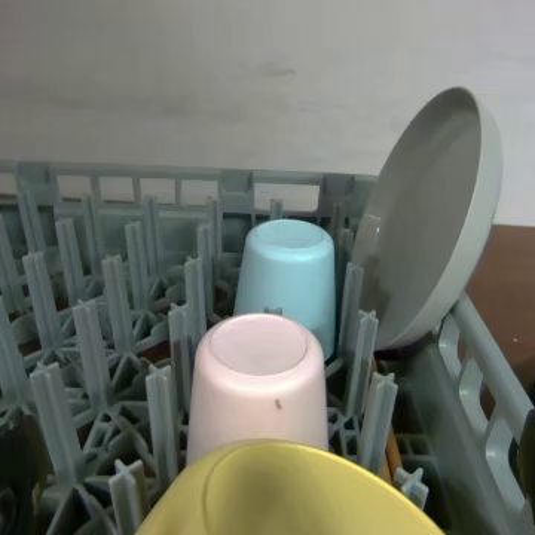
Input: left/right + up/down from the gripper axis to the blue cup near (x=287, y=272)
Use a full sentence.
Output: To center the blue cup near (x=287, y=272) on the tool axis, the gripper moves 0.1 centimetres to the right and 6.0 centimetres down.
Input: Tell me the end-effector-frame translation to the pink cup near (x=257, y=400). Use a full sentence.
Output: In the end effector's own frame, reaching the pink cup near (x=257, y=400) takes a move of 1.1 centimetres to the left, 6.2 centimetres down and 8.1 centimetres forward.
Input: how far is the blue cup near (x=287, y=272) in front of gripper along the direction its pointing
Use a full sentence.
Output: The along-axis distance from the fingertips to the blue cup near (x=287, y=272) works out to 19.2 centimetres.
